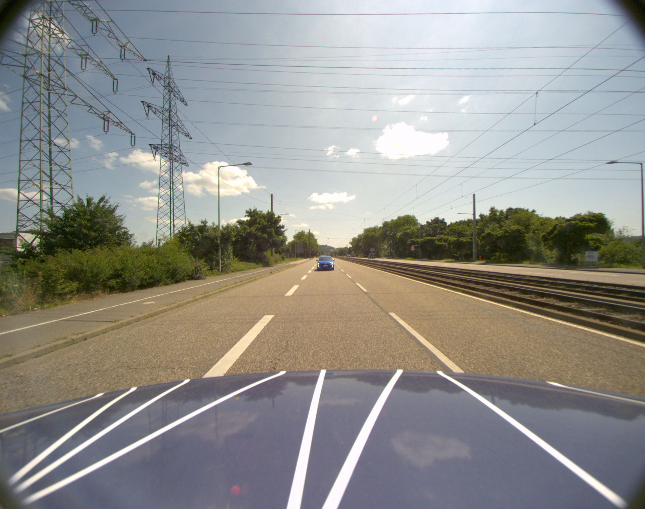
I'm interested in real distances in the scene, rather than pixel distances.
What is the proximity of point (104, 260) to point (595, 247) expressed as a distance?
126ft

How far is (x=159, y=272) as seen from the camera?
11025 mm

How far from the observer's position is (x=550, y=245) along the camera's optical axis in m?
26.3

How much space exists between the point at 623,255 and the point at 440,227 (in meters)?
45.1

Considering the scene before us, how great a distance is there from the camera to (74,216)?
54.4ft

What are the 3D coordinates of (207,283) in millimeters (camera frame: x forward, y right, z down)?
(13373, -6883, 1549)

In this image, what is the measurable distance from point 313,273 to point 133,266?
13329mm

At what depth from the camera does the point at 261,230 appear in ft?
93.7

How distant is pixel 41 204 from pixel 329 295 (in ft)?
92.2

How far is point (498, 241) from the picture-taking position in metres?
31.6

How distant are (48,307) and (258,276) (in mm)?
11292

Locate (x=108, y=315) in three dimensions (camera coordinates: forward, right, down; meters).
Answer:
(6.38, -6.06, 1.65)

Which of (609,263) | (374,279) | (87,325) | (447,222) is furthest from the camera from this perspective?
(447,222)

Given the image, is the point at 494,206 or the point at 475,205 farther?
the point at 494,206

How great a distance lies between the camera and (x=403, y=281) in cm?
1298

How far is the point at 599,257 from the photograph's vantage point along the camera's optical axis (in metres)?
24.2

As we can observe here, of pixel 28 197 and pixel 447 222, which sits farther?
pixel 447 222

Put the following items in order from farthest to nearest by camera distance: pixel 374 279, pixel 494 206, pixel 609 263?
1. pixel 494 206
2. pixel 609 263
3. pixel 374 279

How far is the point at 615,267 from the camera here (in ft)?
64.1

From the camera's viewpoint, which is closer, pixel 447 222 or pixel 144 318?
pixel 144 318

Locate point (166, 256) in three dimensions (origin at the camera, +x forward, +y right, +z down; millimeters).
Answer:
(11901, -8254, -6)

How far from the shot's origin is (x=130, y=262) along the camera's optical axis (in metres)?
9.70

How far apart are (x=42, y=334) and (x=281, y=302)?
5639 mm
